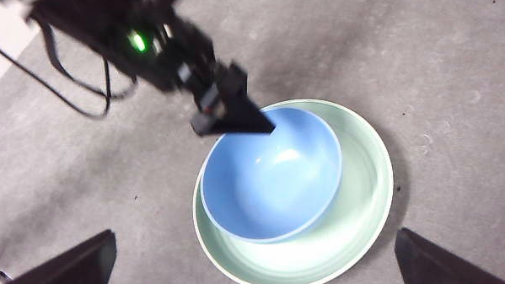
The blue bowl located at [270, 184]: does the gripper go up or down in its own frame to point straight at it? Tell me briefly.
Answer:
You'd move down.
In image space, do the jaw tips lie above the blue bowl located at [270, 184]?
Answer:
No.
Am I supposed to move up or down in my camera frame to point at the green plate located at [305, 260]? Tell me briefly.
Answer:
Down, in its own frame.
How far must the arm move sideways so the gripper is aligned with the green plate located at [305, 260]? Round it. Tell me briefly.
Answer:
4 cm right.
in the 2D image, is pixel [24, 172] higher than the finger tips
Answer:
Yes.
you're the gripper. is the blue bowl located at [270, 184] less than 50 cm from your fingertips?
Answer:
Yes
